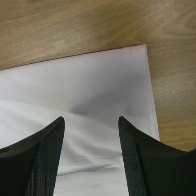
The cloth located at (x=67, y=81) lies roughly 4.6 cm from the fingertips.
